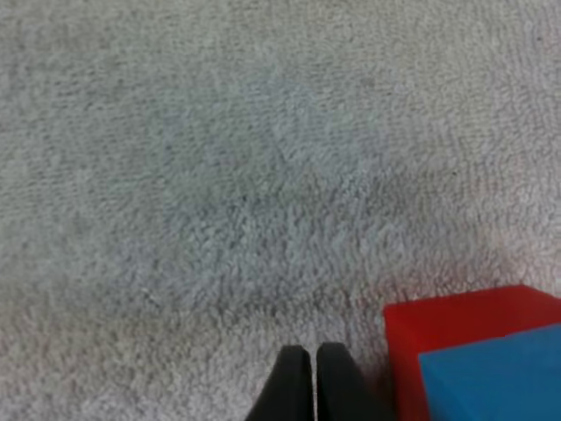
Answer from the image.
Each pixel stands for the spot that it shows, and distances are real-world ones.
From pixel (63, 157), how far is pixel (435, 100)?
Answer: It comes to 9.6 cm.
What's the spatial distance between pixel (344, 205) and pixel (292, 47)?
Answer: 4.2 cm
Pixel (63, 157): less than 6.7 cm from camera?
Answer: No
how far apart pixel (515, 62) and pixel (483, 41)
Answer: 1.0 cm or so.
Please tell me the depth of pixel (16, 352) as seen from the camera.
Answer: It's roughly 14.0 cm from the lens.
Depth of pixel (344, 205) from the viewer?
Answer: It's roughly 13.8 cm from the lens.
how far away is pixel (483, 41) from the camera in this shot
Answer: Estimated at 13.6 cm.
